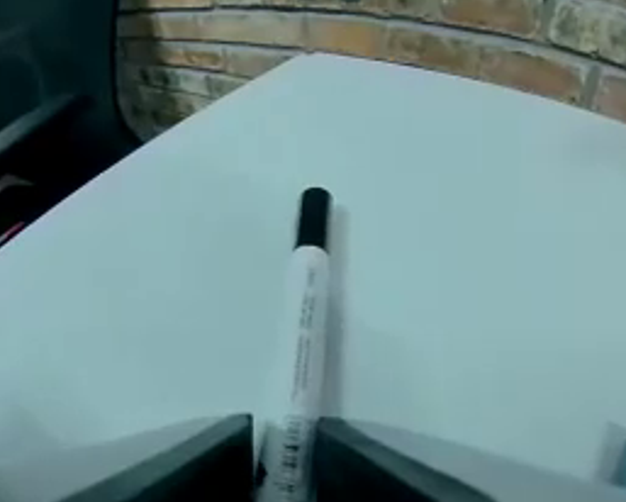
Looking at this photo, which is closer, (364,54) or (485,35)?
(485,35)

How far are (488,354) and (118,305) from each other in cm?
15.5

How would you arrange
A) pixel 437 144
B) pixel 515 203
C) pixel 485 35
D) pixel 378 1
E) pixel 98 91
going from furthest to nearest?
pixel 98 91
pixel 378 1
pixel 485 35
pixel 437 144
pixel 515 203

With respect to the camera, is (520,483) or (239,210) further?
(239,210)

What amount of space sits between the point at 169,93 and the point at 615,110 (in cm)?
80.7

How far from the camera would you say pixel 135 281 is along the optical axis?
0.163 metres

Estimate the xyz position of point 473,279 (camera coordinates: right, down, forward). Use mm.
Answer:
(68, 12, 151)

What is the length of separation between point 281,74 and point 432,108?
145mm

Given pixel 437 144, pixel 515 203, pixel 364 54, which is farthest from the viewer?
pixel 364 54

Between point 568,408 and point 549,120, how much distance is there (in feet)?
0.690

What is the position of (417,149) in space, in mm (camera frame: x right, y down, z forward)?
(64, -62, 218)

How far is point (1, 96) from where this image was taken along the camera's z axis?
674 millimetres

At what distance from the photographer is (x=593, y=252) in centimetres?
15.4

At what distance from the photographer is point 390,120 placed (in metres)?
0.243

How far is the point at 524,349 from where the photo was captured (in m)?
0.127

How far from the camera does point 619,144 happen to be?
0.696 ft

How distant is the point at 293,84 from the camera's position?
29.8 cm

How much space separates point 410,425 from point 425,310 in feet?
0.150

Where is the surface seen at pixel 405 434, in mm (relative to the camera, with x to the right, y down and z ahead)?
(30, 59, 111)

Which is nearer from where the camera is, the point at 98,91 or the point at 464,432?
the point at 464,432

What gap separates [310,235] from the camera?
0.519 ft

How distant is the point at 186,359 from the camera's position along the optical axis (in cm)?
13.5

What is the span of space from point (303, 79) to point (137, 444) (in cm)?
29.5
